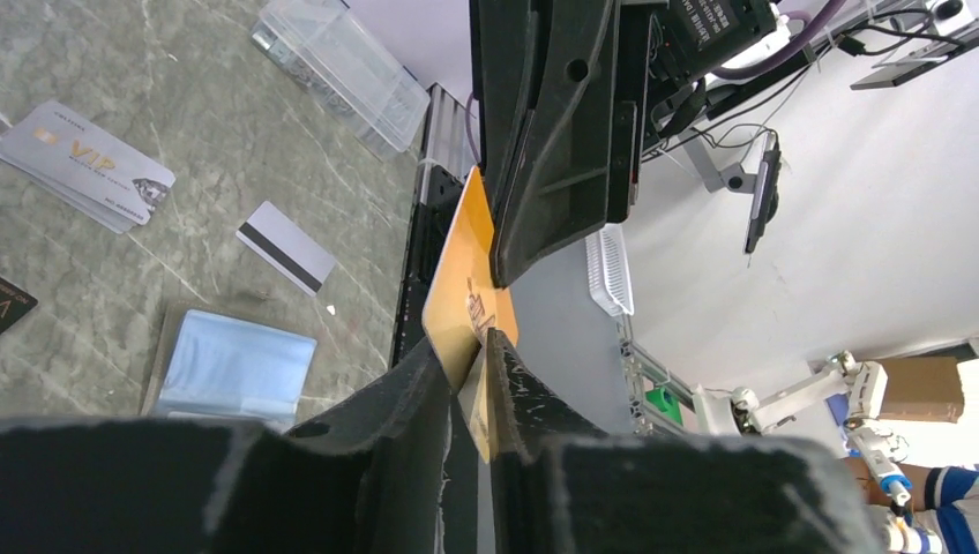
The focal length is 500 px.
Q1. How far do the arm's fingertips sit from the silver-grey VIP card at (55, 144)?
A1. 357mm

Q2. If I'm looking through this camera, how far away is the black card at (25, 302)?
A2. 288mm

Q3. For alignment with the black card at (25, 302), is a left correction of the hand required?
A3. Yes

